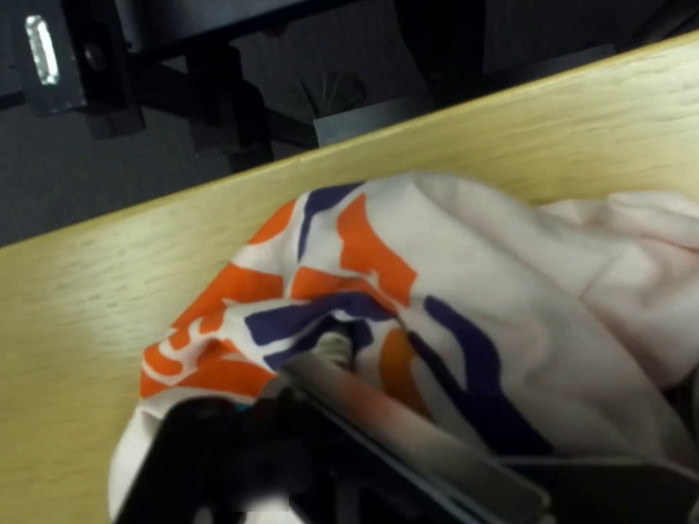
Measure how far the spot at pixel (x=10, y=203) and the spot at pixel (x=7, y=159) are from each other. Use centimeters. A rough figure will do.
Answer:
10 centimeters
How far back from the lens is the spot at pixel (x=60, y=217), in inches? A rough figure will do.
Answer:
Approximately 49 inches.
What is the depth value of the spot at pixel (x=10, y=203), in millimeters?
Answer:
That's 1262 millimeters.
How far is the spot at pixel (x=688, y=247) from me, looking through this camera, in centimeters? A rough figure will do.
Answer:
It's 13 centimeters away.
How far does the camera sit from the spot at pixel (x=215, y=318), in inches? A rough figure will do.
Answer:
Approximately 6 inches.
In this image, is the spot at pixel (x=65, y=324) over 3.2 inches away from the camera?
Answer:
Yes.
